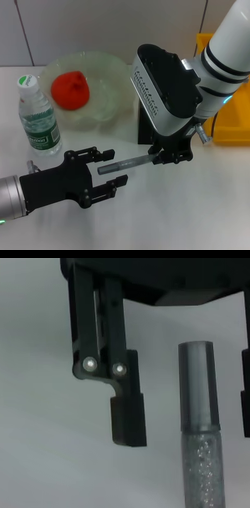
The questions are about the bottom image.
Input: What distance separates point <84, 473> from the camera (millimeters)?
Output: ~268 mm
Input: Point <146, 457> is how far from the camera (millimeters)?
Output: ~279 mm
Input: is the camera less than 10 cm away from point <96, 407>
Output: no
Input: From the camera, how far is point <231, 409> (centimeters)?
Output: ~29.8 cm
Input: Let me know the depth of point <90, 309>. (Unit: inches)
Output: ~5.9 in
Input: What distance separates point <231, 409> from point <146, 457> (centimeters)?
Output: ~5.9 cm
